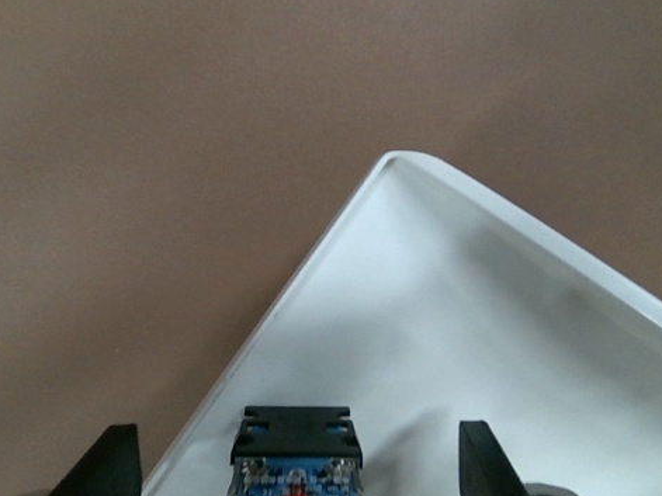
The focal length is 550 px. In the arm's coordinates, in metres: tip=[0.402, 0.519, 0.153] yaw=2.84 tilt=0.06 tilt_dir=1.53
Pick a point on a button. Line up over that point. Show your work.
Button: at (297, 492)
Going straight down, the gripper lands at: (299, 432)
Gap right in the picture: about 0.000 m
Gap up in the picture: about -0.004 m
Picture right, in the arm's axes = (cos(yaw), sin(yaw)) = (cos(2.84), sin(2.84)) = (-0.955, 0.297)
Picture up, in the arm's axes = (-sin(yaw), cos(yaw)) = (-0.297, -0.955)
Move = gap right * picture right + gap up * picture up = 0.000 * (-0.955, 0.297) + (-0.004) * (-0.297, -0.955) = (0.001, 0.004) m
Target = tip + move = (0.402, 0.519) + (0.001, 0.004) = (0.403, 0.523) m
Length of the move = sqrt(0.001^2 + 0.004^2) = 0.004 m
Already lined up (within 0.02 m)? 0.004 < 0.02, so yes
